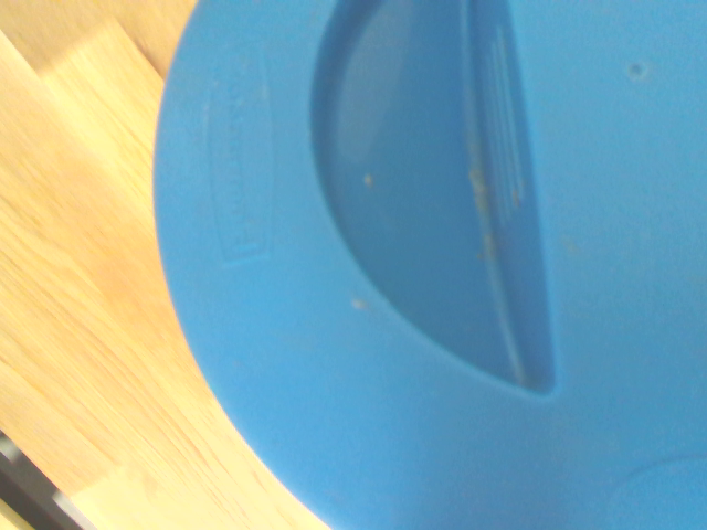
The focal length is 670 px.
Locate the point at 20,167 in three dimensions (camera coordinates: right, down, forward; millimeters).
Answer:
(-176, -48, 356)

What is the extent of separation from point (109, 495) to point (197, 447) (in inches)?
2.34

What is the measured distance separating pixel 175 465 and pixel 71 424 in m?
0.064

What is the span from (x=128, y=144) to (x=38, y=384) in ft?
0.483

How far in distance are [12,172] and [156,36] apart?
0.343 feet

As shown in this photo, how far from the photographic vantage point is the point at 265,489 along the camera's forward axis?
16.02 inches

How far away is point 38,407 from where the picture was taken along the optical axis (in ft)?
1.266

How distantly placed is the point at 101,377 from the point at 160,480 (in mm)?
73

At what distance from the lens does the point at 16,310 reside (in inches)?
14.65

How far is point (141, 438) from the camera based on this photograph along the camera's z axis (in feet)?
1.295

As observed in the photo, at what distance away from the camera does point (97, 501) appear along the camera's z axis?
401mm

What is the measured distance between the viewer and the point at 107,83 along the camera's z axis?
1.144 feet

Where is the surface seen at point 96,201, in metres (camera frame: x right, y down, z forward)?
(-0.139, -0.031, 0.363)

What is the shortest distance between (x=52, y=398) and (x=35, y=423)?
19mm

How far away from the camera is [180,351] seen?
0.384 metres

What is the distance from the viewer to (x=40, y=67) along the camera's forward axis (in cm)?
34.5

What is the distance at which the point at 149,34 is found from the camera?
13.55 inches

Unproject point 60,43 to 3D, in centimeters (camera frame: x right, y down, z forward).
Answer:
(-15.0, -11.0, 34.3)
